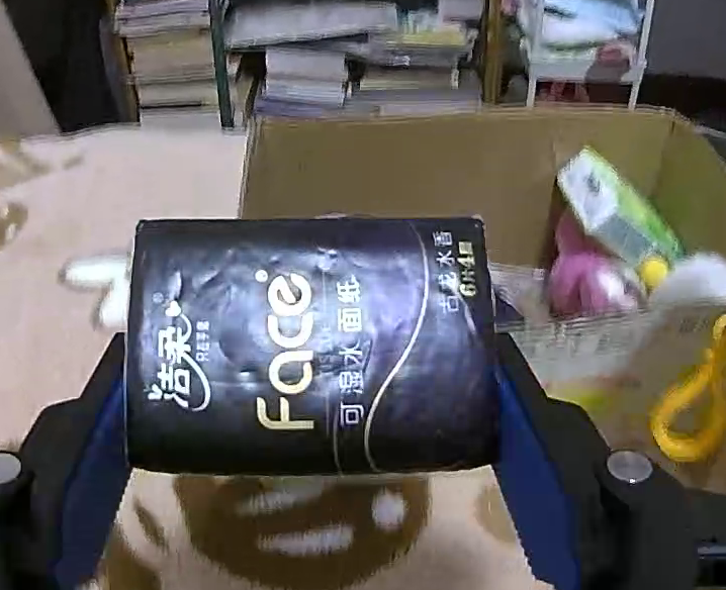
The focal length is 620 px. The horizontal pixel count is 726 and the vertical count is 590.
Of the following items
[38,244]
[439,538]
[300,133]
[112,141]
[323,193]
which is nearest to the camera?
[439,538]

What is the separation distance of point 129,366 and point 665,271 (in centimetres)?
26.2

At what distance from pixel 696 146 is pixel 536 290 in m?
0.128

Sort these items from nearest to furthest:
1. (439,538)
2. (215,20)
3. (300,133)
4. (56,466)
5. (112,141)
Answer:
1. (56,466)
2. (439,538)
3. (300,133)
4. (112,141)
5. (215,20)

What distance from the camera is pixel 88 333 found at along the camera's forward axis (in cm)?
34.1

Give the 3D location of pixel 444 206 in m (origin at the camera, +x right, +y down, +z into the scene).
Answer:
(0.046, -0.049, 0.346)

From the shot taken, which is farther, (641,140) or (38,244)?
(38,244)

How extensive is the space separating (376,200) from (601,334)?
16.1 centimetres

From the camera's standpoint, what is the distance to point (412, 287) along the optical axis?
105 millimetres

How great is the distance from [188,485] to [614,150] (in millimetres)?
288

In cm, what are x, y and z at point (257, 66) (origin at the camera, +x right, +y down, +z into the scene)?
(-19.3, -41.8, 107.9)

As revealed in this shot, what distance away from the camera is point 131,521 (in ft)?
0.876

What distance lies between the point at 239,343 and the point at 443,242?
39 millimetres

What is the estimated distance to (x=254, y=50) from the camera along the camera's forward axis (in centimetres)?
103.2

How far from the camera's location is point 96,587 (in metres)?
0.243

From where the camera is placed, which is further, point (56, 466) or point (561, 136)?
point (561, 136)

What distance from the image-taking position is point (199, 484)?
285 millimetres

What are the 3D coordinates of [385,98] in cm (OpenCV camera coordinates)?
(4.4, -35.8, 110.4)

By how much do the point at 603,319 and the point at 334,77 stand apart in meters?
0.958

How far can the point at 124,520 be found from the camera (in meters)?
0.267

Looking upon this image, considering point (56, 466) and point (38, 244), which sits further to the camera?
point (38, 244)

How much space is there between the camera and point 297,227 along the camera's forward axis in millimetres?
106

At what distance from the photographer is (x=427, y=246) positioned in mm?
108
